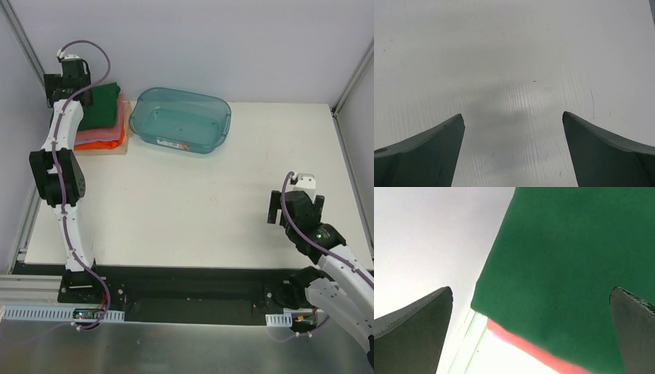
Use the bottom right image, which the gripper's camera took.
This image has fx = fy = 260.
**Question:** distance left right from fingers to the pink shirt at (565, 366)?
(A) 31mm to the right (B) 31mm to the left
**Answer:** A

